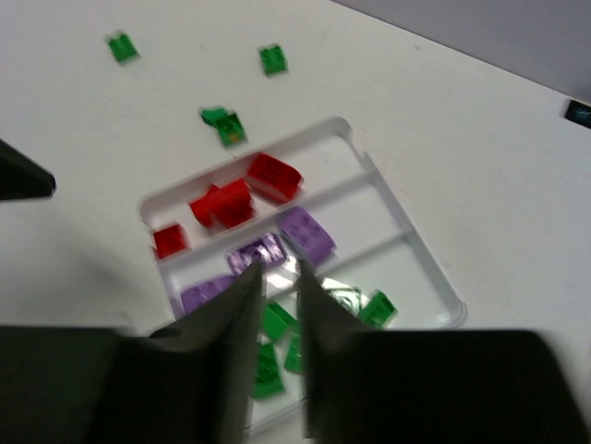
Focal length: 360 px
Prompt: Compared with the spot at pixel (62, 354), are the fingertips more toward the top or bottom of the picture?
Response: top

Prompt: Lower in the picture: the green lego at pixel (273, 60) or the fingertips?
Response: the fingertips

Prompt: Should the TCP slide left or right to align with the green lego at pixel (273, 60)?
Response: left

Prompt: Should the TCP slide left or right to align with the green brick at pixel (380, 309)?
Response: right

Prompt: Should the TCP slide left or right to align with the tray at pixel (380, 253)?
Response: right

